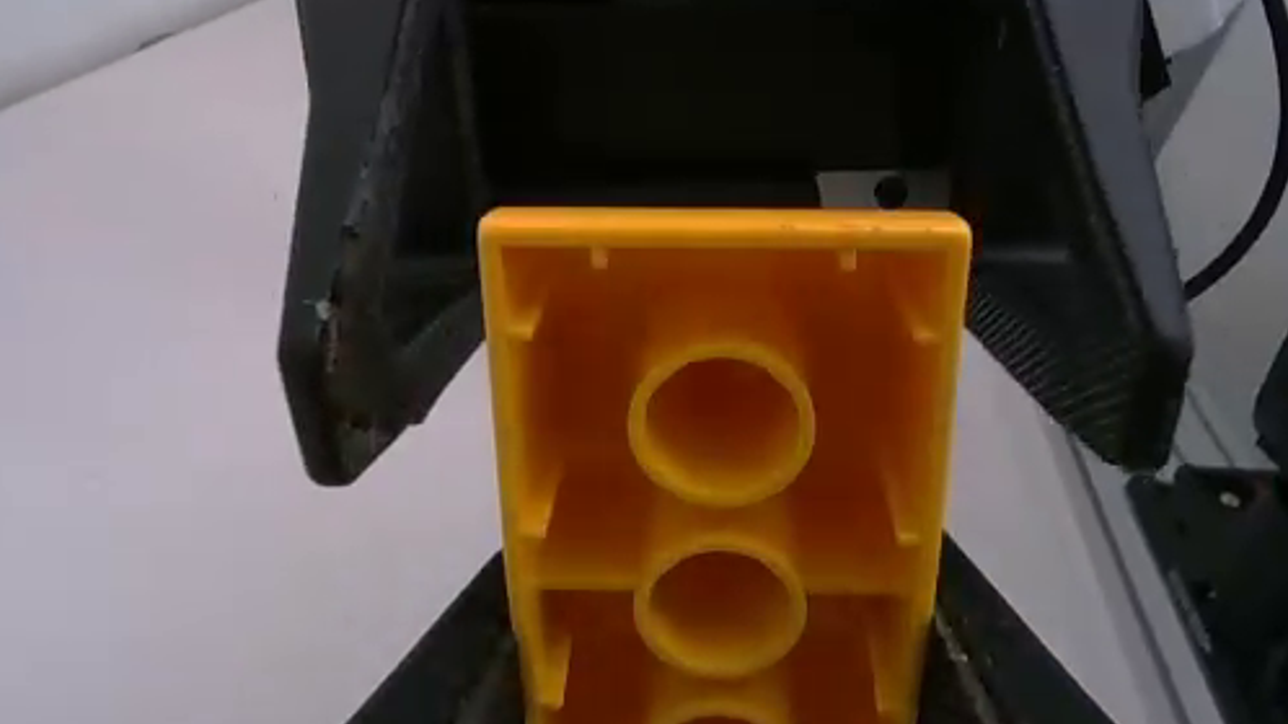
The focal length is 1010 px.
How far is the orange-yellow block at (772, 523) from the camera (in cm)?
7.4
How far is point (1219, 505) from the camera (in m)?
0.544
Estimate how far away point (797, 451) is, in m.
0.072
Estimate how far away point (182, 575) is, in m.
0.362
